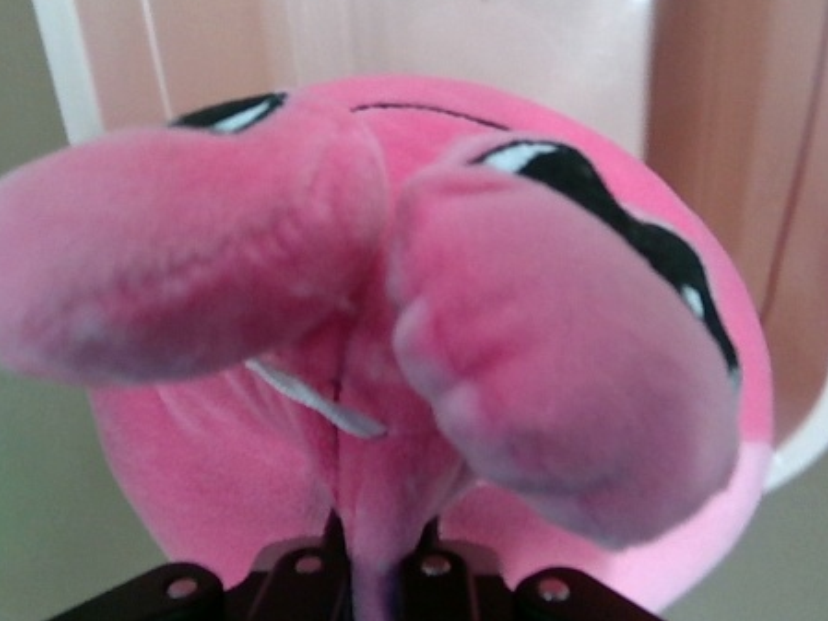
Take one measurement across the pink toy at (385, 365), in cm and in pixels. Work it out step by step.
Physical size: about 15.0 cm
Opposite edges: (99, 421), (747, 296)
Size in the image = sqrt((747 - 99)^2 + (421 - 296)^2) = 660 px
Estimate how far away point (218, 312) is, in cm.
10.9
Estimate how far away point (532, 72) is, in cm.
32.7
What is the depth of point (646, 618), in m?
0.10
